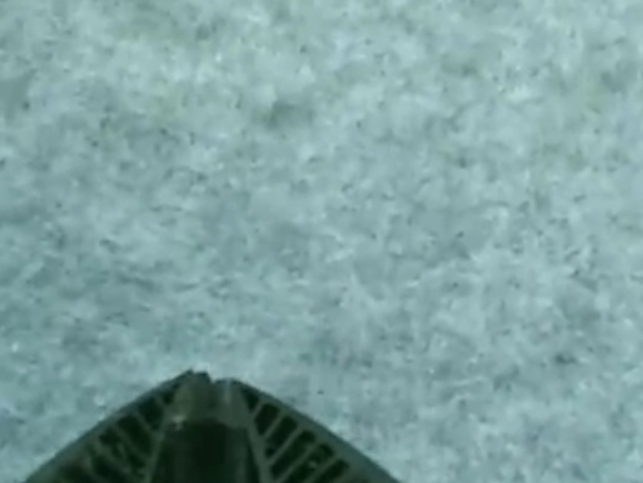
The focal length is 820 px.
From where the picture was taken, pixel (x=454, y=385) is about 14.2cm away.
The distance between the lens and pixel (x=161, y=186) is 13.6cm.
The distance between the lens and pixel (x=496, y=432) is 14.2cm.
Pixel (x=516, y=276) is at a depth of 14.7cm.
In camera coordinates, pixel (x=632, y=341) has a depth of 15.0cm.
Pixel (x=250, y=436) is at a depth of 10.9cm.
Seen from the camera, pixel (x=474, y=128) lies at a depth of 15.0cm.
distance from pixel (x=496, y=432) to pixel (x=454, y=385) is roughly 1.1cm
